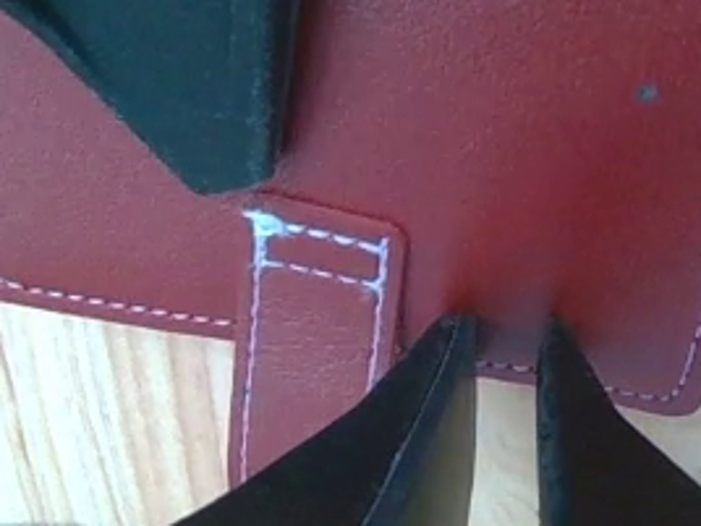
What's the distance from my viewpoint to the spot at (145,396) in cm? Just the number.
18.7
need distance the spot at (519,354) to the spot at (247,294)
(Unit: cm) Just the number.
3.6
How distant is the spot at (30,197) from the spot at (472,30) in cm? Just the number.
6.3
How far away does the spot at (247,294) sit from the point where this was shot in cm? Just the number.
15.1
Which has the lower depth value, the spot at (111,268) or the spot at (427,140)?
spot at (427,140)
